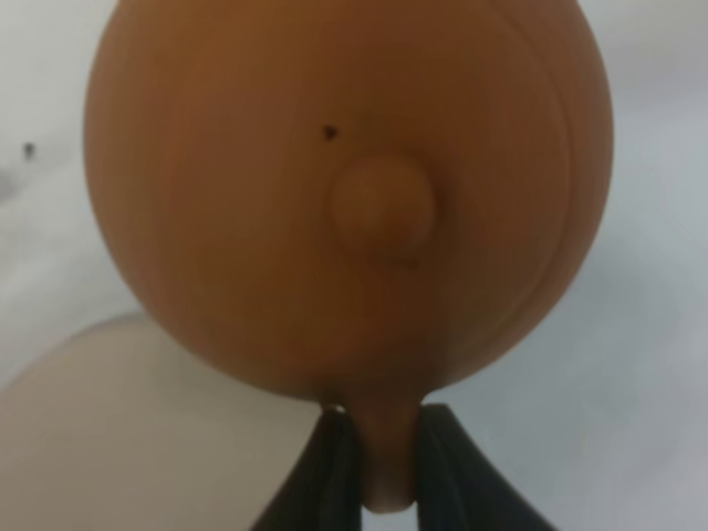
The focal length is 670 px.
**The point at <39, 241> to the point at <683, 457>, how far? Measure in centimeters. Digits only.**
25.0

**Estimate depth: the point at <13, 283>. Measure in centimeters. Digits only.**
21.0

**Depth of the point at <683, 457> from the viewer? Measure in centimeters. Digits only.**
27.1

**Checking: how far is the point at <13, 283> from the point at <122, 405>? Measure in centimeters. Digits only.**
5.0

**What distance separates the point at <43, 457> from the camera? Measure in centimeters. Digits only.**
20.8

